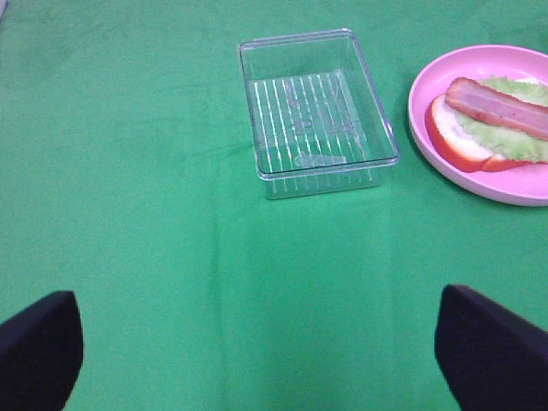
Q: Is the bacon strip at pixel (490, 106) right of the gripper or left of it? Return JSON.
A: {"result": "right"}
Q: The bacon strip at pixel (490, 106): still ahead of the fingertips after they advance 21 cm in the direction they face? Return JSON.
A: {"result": true}
